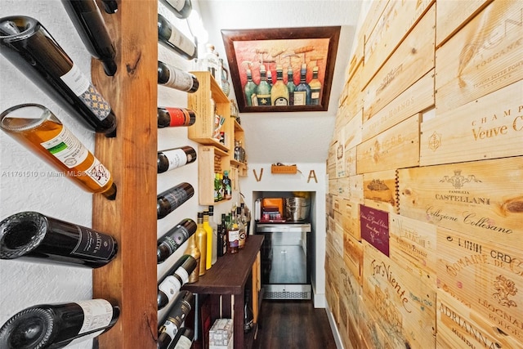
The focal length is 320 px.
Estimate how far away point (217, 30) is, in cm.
179.6
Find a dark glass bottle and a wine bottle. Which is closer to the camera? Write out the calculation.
Dark glass bottle: pixel (175, 279), depth: about 102.2 cm
Wine bottle: pixel (201, 243), depth: about 133.5 cm
Comparison: 102.2 < 133.5
Closer to the camera: dark glass bottle
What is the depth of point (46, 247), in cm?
51.2
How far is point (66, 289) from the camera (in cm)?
64.5
